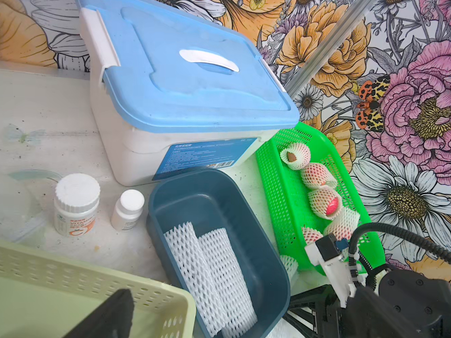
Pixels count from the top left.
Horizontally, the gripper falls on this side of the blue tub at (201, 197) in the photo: right
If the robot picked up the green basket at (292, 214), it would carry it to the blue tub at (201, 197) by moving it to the left in the frame.
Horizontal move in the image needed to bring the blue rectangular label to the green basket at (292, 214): right.
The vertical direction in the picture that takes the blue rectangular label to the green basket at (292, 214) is down.
